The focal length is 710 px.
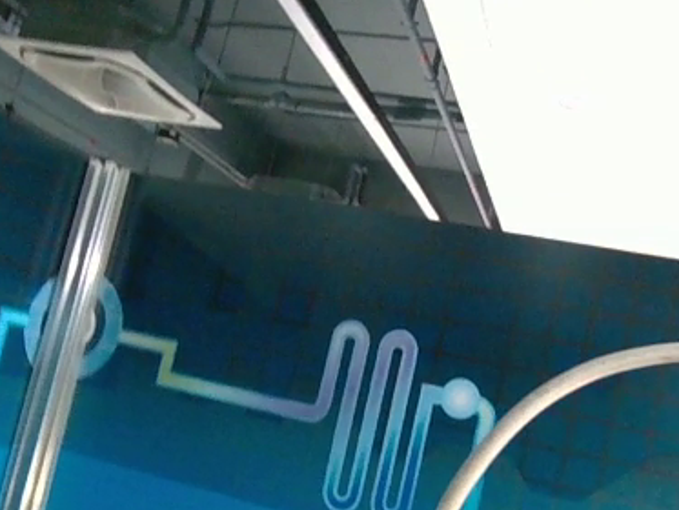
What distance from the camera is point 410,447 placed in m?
0.712

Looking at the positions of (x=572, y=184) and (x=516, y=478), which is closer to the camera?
(x=516, y=478)

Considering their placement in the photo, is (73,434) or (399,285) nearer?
(399,285)

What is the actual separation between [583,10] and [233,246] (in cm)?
176.6

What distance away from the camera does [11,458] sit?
81.7cm

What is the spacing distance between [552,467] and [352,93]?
266.6cm

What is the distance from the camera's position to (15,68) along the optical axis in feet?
13.333

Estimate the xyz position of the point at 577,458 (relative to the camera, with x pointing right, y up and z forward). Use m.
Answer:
(0.232, -0.197, 0.658)

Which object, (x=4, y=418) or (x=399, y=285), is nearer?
(x=399, y=285)

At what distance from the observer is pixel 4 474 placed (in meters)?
0.815

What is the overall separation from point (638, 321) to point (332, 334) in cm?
31.5

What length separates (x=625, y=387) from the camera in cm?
65.9

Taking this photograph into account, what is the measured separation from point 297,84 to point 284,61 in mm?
153

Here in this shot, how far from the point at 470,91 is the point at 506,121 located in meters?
0.237

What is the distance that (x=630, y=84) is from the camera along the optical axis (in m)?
2.480

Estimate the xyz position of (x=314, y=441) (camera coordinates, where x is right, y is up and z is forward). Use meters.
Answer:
(-0.027, -0.198, 0.744)

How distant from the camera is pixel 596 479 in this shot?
25.55 inches

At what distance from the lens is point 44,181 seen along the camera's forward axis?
0.821 meters

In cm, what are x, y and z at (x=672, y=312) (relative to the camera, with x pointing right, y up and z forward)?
(32.4, -5.5, 66.0)

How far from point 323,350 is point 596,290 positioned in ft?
0.956

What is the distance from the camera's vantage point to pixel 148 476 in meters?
0.795

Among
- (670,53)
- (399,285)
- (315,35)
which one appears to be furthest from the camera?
(315,35)

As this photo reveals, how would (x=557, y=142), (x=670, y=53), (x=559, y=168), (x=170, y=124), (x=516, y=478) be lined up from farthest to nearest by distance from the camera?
(x=170, y=124), (x=559, y=168), (x=557, y=142), (x=670, y=53), (x=516, y=478)
